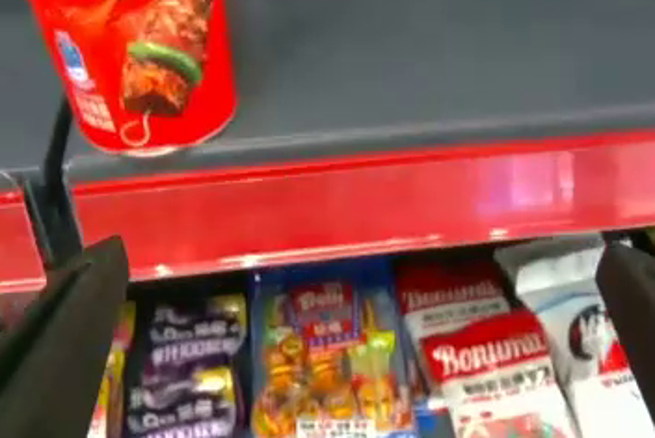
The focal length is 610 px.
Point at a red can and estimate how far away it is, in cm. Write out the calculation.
Position in the image: (129, 36)
Endpoints: (51, 50), (227, 34)
Size in the image = √((227 − 51)² + (50 − 34)²) = 177 px
Physical size ≈ 5.9 cm
Distance from the camera = focal length × physical size ÷ size in the image = 610 × 5.9 ÷ 177 = 20.3 cm
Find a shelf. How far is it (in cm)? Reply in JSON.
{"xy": [508, 36], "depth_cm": 27.8}
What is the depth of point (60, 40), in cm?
19.8
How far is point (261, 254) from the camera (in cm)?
23.7
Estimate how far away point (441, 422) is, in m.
0.588
